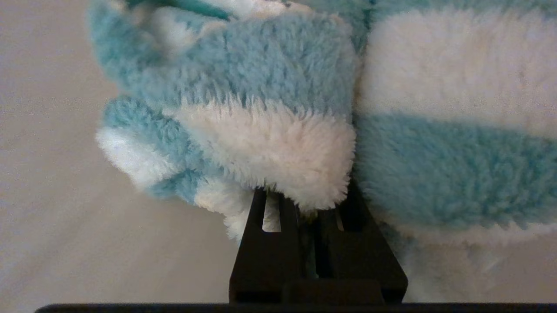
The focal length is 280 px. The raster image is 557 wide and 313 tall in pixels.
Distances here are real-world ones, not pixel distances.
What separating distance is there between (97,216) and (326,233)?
11.0 centimetres

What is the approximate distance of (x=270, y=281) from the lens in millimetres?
67

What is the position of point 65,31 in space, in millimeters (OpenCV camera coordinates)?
(-145, -86, 186)

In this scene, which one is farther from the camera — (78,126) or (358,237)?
(78,126)

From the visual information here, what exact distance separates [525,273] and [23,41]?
320 millimetres

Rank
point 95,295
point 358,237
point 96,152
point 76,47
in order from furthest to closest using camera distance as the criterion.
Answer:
point 76,47 > point 96,152 > point 95,295 > point 358,237

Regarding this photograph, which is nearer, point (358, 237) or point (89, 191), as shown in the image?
point (358, 237)

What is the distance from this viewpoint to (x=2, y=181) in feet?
0.44

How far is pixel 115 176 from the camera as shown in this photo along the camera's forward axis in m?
0.14

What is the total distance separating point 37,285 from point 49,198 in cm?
3.9

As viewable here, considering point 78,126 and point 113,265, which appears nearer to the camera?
point 113,265

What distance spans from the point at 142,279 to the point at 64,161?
7.5cm

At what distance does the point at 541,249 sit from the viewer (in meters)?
0.14

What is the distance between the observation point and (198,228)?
131 millimetres

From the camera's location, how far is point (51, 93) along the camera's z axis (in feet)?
0.53

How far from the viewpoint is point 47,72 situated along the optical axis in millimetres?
168

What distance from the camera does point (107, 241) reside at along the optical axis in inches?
4.93

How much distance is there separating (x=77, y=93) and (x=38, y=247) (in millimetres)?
88

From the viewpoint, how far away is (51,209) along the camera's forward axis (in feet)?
0.42

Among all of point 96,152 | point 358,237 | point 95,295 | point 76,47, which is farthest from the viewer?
point 76,47

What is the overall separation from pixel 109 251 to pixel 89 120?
76mm

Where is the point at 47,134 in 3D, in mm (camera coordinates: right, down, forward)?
(-124, -13, 148)

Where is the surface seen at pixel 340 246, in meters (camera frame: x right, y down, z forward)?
(0.017, 0.024, 0.078)
